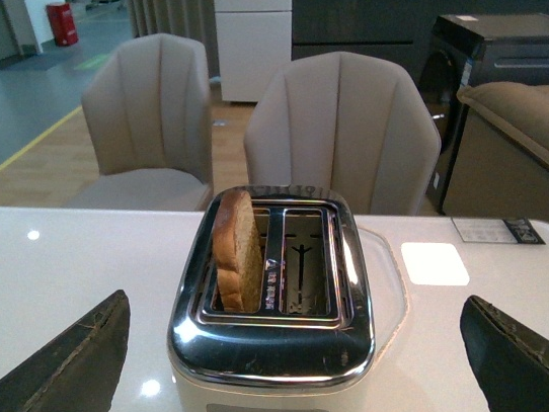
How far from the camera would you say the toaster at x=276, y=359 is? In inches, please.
Approximately 10.3 in.
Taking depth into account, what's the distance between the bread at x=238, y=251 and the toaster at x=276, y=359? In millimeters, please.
97 mm or so.
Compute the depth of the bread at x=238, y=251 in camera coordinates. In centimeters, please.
The bread at x=238, y=251 sits about 32.9 cm away.
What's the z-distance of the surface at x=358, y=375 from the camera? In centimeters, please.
I'd estimate 26.0 cm.
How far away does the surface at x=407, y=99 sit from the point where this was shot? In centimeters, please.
About 103.7 cm from the camera.
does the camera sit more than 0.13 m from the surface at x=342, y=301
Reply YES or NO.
YES
